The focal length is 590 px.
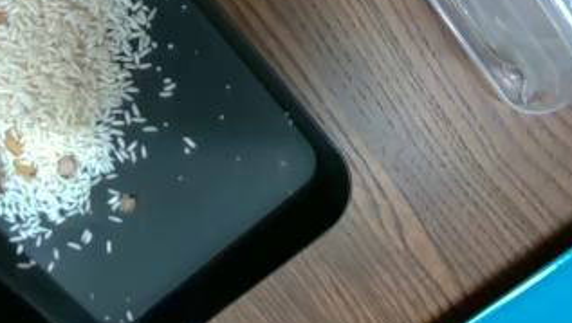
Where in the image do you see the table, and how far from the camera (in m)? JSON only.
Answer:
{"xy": [414, 248], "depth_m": 0.310}

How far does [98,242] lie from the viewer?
0.964 ft

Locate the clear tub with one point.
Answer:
(520, 67)

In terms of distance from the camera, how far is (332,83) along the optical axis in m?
0.285

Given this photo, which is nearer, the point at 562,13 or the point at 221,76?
the point at 562,13

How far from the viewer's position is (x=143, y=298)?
305mm

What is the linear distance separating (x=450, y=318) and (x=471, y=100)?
121mm

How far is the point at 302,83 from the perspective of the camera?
284mm

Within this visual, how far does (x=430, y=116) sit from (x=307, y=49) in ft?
0.226

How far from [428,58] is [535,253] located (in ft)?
0.403

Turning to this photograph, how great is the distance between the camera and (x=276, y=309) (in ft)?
1.027

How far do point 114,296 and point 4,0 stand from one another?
0.499 feet

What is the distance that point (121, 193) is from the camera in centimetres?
28.8

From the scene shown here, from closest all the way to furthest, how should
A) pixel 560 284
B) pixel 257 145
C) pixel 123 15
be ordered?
1. pixel 123 15
2. pixel 257 145
3. pixel 560 284

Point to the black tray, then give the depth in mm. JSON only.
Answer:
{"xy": [213, 195], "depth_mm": 292}

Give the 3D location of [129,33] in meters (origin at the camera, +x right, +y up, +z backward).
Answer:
(-0.071, 0.057, -0.269)

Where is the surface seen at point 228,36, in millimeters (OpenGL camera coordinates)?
(-27, 56, -274)

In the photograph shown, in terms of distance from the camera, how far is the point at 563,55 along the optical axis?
9.25 inches

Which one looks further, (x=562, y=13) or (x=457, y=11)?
(x=457, y=11)

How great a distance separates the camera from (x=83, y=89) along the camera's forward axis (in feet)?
0.892
